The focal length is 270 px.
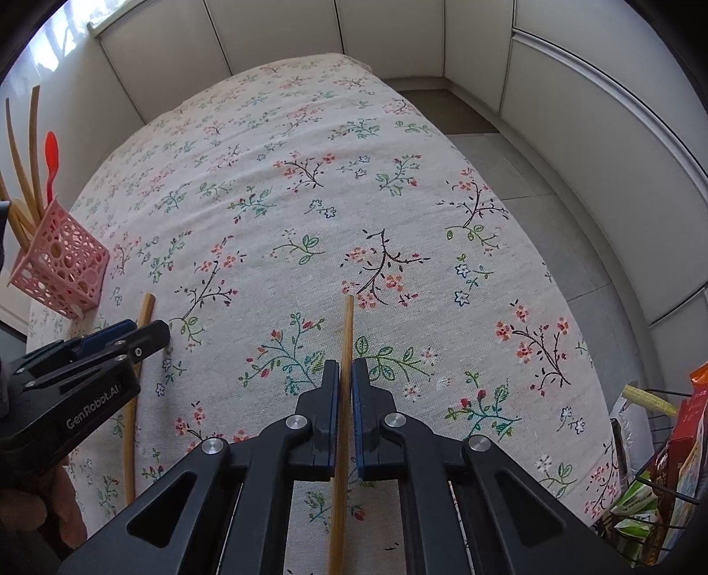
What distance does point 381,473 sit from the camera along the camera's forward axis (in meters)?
0.065

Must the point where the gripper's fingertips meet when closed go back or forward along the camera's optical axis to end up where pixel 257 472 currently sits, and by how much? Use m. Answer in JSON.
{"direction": "back", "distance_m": 0.073}

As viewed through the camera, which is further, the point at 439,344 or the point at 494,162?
the point at 494,162

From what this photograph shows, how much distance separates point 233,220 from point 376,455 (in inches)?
7.68

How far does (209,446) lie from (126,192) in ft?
1.313

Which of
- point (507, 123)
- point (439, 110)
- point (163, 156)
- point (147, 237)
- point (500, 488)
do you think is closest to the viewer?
point (500, 488)

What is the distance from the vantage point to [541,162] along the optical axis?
1.854ft

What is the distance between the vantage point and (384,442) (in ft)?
0.239

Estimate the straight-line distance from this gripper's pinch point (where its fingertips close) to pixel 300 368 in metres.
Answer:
0.029

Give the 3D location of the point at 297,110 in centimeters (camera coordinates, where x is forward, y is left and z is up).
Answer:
(27.4, 6.0, 23.4)

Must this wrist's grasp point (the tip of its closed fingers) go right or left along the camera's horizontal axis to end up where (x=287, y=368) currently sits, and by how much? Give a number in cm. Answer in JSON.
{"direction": "left", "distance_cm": 3.3}

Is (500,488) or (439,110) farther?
(439,110)

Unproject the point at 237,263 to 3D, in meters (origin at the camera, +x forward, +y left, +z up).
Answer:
(0.179, 0.076, 0.025)

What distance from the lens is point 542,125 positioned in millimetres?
469

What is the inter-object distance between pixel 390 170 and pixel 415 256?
84 mm

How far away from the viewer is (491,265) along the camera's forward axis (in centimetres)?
15.3

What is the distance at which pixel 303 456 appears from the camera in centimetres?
6.9

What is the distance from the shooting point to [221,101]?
341 mm

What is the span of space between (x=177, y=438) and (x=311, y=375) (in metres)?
0.101

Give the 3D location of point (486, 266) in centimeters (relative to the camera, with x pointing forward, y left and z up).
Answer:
(15.3, -8.8, 2.0)

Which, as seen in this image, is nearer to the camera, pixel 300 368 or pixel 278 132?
pixel 300 368

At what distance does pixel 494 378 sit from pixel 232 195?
9.48 inches

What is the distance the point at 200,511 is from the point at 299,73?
534 mm

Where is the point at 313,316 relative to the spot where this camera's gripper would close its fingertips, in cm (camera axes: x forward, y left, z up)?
(2.6, 2.0, 2.7)

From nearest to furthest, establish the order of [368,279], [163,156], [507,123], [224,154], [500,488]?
[500,488] → [368,279] → [224,154] → [163,156] → [507,123]

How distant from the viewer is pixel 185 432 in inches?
5.23

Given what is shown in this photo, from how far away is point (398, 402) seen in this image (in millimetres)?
130
